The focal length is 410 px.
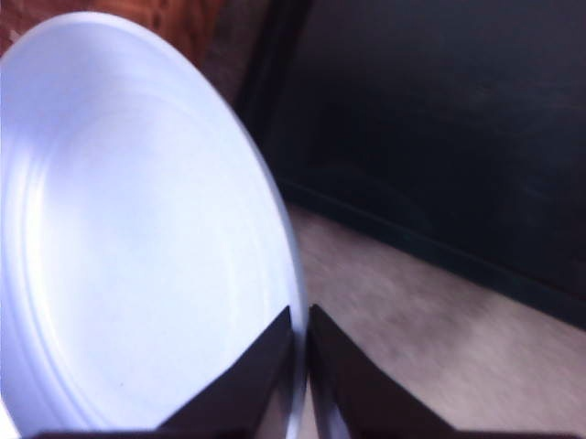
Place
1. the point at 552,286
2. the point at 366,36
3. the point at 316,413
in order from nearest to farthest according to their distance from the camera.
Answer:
1. the point at 316,413
2. the point at 552,286
3. the point at 366,36

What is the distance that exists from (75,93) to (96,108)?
0.011m

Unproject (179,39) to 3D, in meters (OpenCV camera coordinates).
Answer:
(-0.068, -0.101, 0.234)

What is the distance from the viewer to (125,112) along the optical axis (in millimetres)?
162

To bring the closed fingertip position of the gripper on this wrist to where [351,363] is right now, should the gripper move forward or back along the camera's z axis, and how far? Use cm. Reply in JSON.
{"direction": "back", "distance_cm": 3.8}

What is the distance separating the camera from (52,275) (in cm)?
20.1

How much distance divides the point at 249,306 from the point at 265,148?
130mm

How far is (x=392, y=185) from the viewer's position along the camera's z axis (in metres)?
0.207

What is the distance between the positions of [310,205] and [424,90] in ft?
0.271

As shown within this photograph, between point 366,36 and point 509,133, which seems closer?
point 509,133

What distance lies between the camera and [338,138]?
0.226 meters

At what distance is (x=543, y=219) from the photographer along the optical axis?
17.3cm

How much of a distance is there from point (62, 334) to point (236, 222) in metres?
0.120

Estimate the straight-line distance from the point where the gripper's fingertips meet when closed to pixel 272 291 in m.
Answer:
0.017

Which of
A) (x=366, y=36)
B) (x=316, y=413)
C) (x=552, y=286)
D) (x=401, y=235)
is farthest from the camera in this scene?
(x=366, y=36)

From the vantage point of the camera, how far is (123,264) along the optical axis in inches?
6.96

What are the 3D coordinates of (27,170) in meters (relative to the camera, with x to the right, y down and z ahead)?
(-0.130, -0.023, 0.198)

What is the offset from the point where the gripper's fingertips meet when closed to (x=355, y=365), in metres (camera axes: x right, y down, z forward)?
(0.010, 0.000, -0.039)

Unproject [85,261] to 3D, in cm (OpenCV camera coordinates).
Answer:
(-9.8, 2.0, 18.9)

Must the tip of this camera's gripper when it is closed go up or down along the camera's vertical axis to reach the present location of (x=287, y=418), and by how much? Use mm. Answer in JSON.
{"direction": "down", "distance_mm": 19}

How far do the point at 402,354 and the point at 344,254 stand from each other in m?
0.056

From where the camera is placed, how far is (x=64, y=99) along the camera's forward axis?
0.568ft

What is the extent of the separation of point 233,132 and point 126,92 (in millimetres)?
70

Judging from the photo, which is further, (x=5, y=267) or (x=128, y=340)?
(x=5, y=267)

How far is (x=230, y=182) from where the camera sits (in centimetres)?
14.1

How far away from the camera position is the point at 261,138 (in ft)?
0.824

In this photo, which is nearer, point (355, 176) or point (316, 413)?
point (316, 413)
